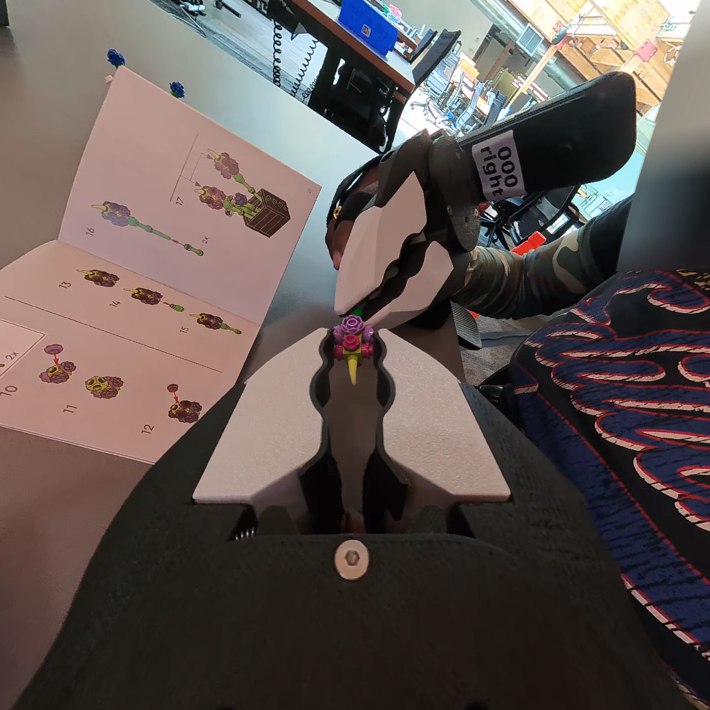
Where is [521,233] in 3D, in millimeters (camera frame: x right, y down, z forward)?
(1339, -974, 2395)

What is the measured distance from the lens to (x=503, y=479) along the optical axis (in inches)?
2.59

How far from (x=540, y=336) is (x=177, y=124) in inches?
13.07

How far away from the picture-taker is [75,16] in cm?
33.6

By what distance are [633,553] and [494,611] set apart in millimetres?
204

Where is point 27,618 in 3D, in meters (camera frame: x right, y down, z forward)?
(-0.103, 0.083, 0.094)

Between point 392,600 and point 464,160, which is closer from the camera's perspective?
point 392,600

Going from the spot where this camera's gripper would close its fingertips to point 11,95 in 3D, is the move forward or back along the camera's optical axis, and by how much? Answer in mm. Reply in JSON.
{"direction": "forward", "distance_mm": 75}

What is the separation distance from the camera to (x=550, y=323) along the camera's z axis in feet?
0.978

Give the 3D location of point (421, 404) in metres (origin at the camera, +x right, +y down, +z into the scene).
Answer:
(0.019, 0.014, 0.086)

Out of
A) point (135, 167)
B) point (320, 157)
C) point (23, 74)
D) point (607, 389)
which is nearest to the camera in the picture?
point (135, 167)

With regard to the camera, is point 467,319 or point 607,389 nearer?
point 607,389

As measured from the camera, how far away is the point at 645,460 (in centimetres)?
18.1

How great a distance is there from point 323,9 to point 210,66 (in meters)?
1.350

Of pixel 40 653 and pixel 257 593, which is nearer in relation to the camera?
pixel 257 593

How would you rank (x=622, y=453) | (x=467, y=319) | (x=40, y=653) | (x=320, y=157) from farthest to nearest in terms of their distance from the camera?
(x=467, y=319), (x=320, y=157), (x=622, y=453), (x=40, y=653)

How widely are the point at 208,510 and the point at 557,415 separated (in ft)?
0.864

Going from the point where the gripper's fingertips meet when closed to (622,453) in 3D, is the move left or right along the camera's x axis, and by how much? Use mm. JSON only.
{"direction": "right", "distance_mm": 172}

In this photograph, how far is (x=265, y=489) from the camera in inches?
2.52

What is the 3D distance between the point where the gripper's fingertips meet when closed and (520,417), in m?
0.215

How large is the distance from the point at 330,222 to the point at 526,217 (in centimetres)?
280.3

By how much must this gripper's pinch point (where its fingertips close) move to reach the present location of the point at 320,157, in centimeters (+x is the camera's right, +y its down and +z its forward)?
(-5.1, -28.7, 30.5)

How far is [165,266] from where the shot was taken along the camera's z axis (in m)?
0.184

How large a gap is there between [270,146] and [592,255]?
0.406 meters

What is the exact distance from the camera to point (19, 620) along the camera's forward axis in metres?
0.093

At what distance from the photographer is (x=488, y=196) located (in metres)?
0.209

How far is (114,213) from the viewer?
0.563ft
